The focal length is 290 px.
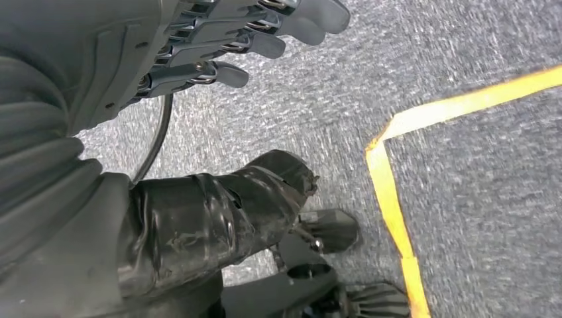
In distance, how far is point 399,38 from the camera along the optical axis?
35.4cm

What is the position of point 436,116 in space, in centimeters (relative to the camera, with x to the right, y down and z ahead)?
(18.5, -4.9, 34.0)

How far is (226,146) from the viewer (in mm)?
455

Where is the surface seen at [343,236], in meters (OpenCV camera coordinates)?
(0.080, 0.102, 0.368)

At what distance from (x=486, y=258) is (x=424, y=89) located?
0.209 metres

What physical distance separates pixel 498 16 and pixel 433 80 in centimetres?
9.1

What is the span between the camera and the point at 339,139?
0.386 metres

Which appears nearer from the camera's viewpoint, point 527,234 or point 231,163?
point 527,234

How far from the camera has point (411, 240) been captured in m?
0.354

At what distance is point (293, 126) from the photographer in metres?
0.411

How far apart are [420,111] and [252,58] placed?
24.9 centimetres

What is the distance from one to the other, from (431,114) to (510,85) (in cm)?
8.3

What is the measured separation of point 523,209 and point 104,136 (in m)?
0.677

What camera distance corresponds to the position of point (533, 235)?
0.307 meters

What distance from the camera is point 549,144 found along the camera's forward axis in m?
0.299

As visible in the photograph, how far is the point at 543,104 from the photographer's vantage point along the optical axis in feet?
0.984

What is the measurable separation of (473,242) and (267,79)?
0.338 metres

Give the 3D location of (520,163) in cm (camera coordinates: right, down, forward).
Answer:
(26.1, 0.8, 30.9)

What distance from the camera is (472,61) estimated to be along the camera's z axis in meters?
0.324
